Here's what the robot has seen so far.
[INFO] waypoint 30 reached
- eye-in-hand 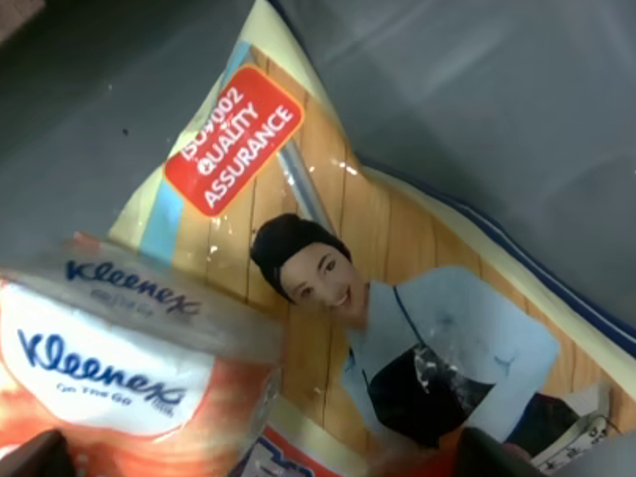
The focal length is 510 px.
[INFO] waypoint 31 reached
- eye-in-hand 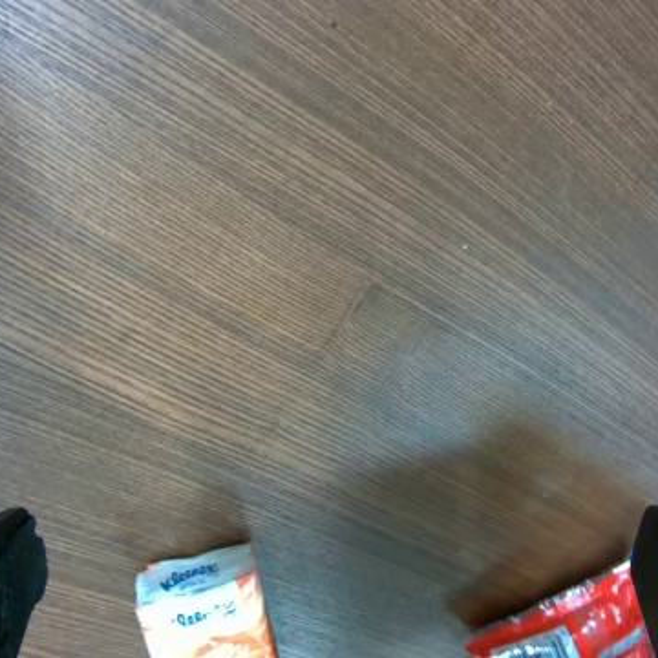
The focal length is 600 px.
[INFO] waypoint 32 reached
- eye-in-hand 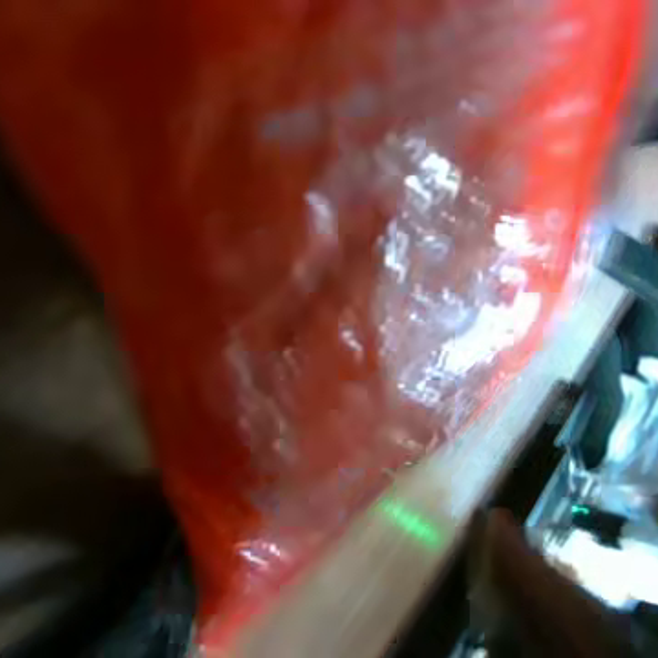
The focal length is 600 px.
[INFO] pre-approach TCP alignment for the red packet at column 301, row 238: 0.1in to the left and 2.1in up
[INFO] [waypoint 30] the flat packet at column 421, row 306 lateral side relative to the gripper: right
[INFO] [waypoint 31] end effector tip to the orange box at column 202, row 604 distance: 7.2in
